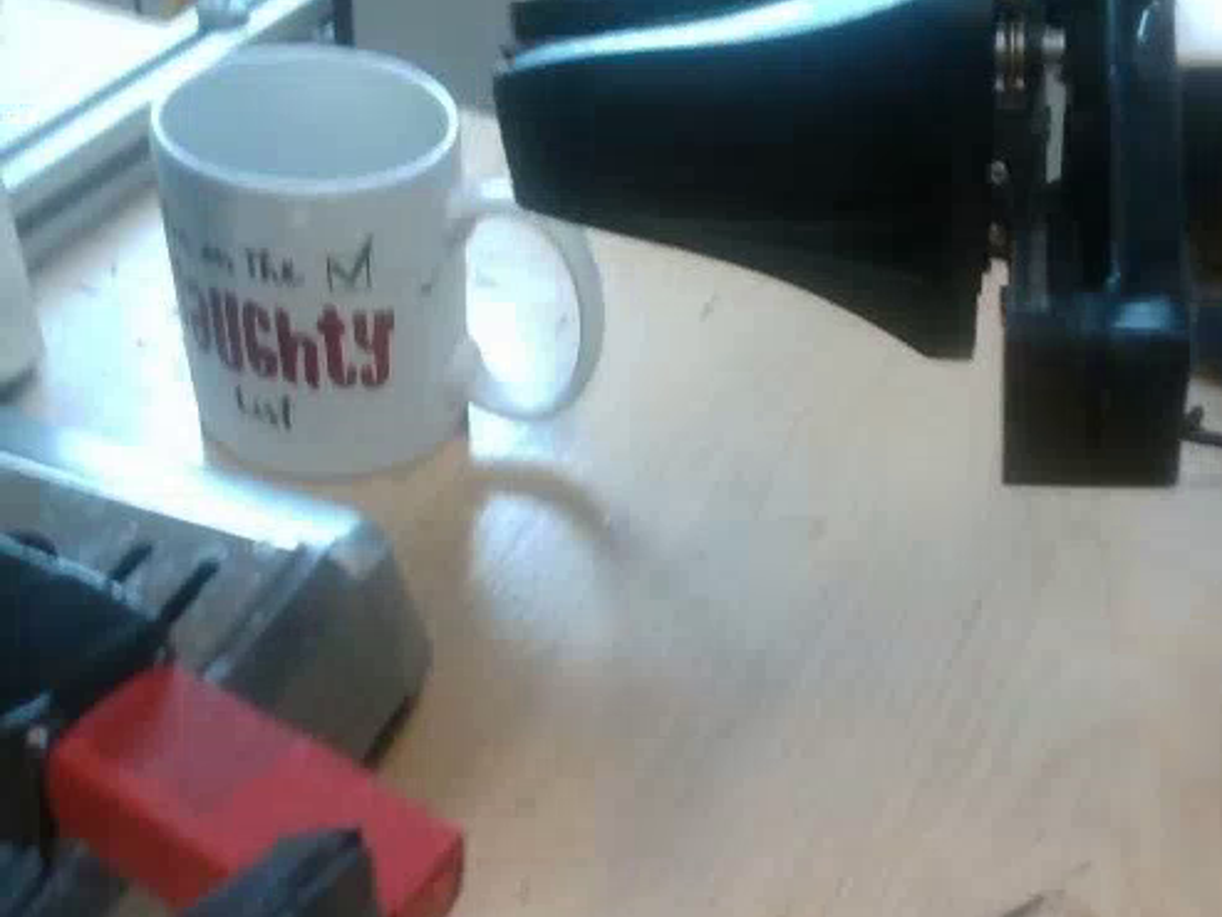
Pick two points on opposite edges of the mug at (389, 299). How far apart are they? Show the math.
Physical span ~ 11.9 cm
Edges: (343, 50), (418, 455)
Span in the image = sqrt((418 - 343)**2 + (455 - 50)**2) = 412 px
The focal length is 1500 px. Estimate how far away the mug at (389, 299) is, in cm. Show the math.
Depth = focal length * physical span / span in the image = 1500 * 11.9 / 412 = 43.3 cm
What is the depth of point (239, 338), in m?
0.417
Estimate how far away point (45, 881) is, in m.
0.274
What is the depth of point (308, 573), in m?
0.338
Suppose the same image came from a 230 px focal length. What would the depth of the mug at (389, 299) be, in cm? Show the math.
Depth = focal length * physical span / span in the image = 230 * 11.9 / 412 = 6.6 cm
